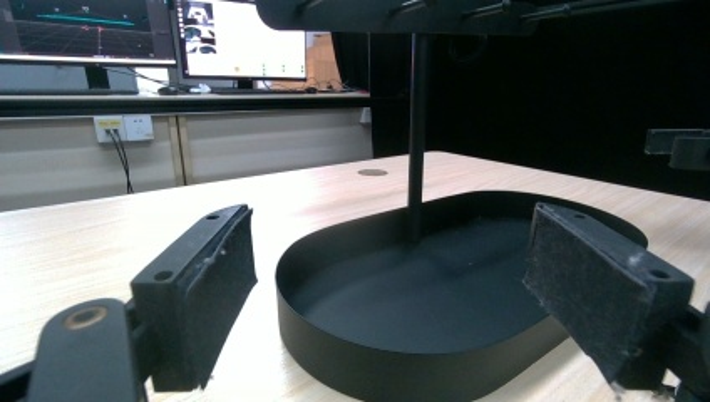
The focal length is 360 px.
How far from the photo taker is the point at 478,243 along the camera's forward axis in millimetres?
325

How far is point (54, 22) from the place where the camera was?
52.77 inches

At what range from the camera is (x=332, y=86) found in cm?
190.1

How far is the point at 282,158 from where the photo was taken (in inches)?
63.94

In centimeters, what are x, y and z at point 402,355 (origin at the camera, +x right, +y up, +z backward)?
(2.0, -6.5, -15.2)

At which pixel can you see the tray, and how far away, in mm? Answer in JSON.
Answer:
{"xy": [369, 352], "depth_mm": 156}

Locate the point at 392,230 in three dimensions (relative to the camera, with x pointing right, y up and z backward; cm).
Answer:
(3.2, -2.5, -31.5)

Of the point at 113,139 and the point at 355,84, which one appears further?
the point at 355,84

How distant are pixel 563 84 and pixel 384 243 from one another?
0.956 metres

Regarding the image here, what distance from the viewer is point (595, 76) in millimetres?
933

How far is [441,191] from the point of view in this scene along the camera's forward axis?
49.3cm

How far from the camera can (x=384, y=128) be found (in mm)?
1713

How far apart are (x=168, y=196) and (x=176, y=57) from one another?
1.377m

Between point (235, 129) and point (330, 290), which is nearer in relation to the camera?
point (330, 290)

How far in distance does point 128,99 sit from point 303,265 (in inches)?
47.53

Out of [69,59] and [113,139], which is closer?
[113,139]

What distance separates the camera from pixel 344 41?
181.3 centimetres

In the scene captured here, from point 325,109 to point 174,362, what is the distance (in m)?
1.674
